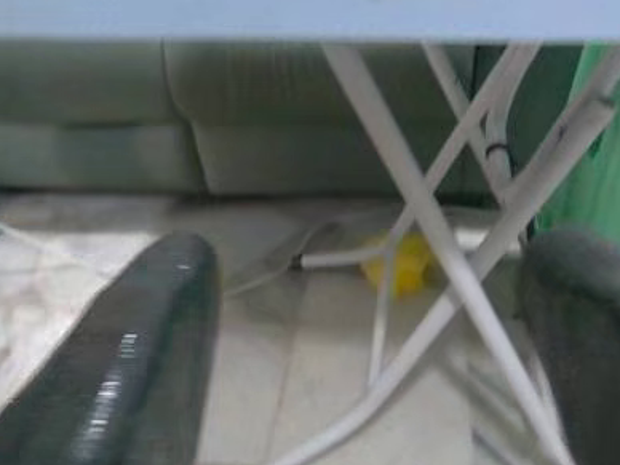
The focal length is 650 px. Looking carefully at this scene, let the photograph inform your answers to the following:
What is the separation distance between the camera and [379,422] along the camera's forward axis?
37.17 inches

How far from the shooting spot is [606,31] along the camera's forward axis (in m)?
0.27

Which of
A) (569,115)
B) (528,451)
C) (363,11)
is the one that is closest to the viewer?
(363,11)

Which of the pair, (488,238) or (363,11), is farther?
(488,238)

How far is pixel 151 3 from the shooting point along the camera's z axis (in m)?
0.30

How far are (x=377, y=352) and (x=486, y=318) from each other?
10.40 inches

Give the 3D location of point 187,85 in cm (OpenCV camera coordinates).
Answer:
(-22.2, -26.7, 118.3)

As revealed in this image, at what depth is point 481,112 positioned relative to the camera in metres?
0.84

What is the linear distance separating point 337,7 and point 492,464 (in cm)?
76.3

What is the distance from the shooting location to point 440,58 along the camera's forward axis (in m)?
0.91

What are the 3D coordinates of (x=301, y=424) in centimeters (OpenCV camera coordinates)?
(-1.3, 27.8, 95.4)

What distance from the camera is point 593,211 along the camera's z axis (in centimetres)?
93.6

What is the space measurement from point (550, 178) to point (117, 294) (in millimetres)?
566

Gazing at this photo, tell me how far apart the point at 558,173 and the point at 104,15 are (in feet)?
1.40

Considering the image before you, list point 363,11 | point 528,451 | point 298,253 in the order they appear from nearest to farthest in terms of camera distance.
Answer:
point 363,11 < point 528,451 < point 298,253

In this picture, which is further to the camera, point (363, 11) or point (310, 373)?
point (310, 373)

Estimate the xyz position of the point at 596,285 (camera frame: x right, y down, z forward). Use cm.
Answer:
(3.4, 0.6, 7.7)

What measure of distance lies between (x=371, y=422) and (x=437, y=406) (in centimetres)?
10.0

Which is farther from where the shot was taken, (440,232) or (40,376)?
(440,232)

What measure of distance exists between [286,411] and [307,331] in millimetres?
163

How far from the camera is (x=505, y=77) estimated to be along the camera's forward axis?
773mm

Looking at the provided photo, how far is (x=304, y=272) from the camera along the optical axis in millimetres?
1220

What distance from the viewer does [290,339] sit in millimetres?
1089
